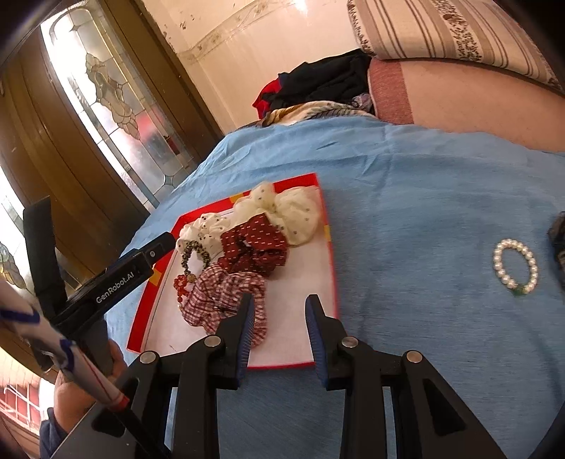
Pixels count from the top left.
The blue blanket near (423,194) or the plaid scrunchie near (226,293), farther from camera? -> the blue blanket
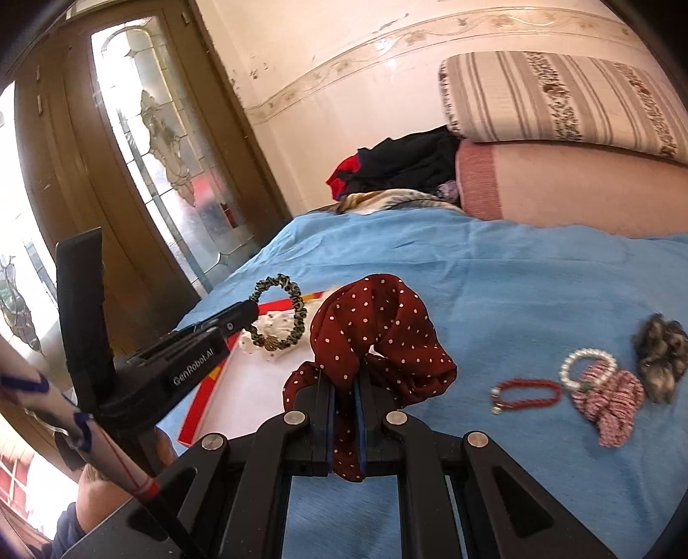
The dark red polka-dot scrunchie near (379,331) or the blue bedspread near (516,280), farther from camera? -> the blue bedspread
